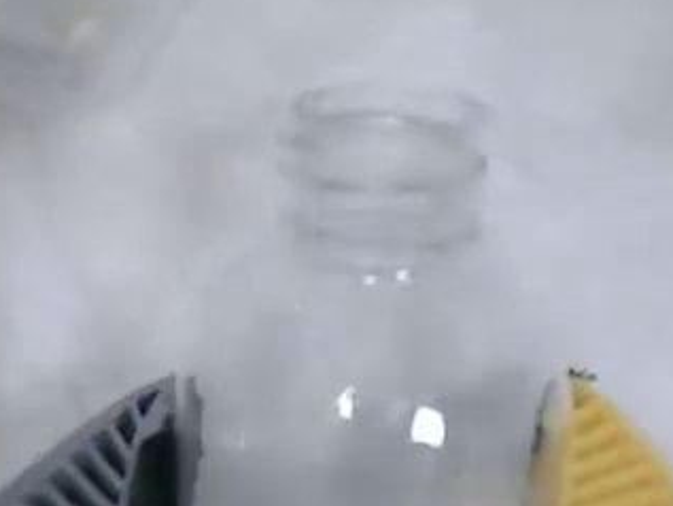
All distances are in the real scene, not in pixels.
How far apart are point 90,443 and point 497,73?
7.2 cm

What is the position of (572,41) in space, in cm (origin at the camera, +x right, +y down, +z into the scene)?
(3.1, -2.8, 12.9)

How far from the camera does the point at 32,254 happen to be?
14.1cm

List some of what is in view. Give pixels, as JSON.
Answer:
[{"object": "clear uncapped bottle", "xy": [381, 152]}]

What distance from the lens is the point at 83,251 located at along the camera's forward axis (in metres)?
0.14

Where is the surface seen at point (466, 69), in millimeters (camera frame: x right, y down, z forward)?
(17, -25, 131)

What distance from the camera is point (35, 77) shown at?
13.0 cm

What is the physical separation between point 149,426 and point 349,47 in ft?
0.18

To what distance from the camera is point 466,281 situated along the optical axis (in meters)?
0.14

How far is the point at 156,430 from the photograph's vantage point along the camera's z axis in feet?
0.38

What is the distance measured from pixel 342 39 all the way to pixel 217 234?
0.110 feet

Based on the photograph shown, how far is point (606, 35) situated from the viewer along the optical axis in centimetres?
12.9

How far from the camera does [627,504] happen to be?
0.10 metres

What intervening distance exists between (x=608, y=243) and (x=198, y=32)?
0.07 m

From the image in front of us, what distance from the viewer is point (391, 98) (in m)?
0.13
